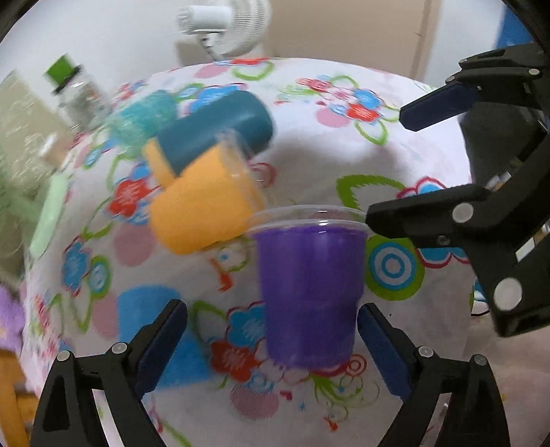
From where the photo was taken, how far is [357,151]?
0.647ft

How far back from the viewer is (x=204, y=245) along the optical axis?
0.490 feet

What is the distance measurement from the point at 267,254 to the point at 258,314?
76mm

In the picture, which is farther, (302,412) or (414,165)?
(414,165)

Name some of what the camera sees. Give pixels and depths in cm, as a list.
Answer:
- purple cup (307,291): 9.4 cm

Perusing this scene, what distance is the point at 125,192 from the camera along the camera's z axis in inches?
8.84

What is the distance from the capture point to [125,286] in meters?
0.180

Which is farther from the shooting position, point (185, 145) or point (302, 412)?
point (185, 145)

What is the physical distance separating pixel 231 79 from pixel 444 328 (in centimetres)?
38.7

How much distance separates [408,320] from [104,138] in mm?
488

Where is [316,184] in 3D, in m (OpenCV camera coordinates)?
(0.036, -0.034, 0.189)

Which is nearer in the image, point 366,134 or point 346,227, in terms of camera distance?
point 346,227

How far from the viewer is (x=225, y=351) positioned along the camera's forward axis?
5.83 inches

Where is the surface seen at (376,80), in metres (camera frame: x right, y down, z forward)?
(0.140, -0.200, 0.240)

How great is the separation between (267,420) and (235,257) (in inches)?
5.34

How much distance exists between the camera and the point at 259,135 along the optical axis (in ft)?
0.596

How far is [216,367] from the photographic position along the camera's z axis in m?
0.144

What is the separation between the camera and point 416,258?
0.501 feet
